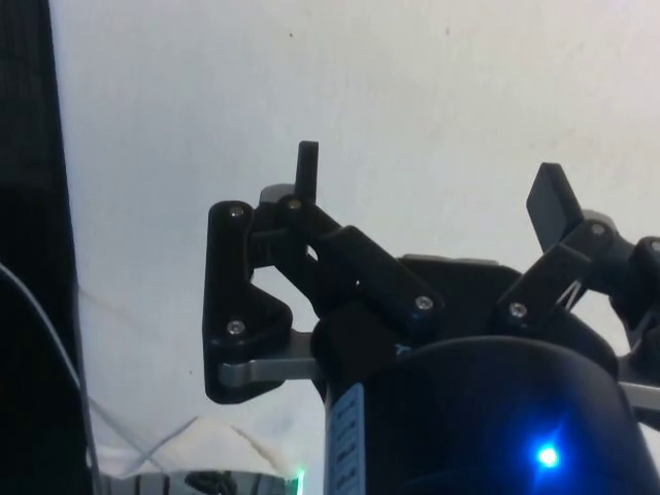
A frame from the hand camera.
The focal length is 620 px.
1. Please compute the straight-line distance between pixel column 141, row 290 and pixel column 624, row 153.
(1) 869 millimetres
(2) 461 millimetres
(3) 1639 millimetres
2
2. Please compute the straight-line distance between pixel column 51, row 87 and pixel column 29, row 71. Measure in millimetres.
19 millimetres
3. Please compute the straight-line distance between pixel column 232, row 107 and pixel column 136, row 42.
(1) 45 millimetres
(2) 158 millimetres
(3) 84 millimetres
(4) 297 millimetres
3
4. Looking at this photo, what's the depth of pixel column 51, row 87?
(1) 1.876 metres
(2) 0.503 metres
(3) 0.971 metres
2
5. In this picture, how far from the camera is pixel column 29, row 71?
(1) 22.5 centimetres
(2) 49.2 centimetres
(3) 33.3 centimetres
2
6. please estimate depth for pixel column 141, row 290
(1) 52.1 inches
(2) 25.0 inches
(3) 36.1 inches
2
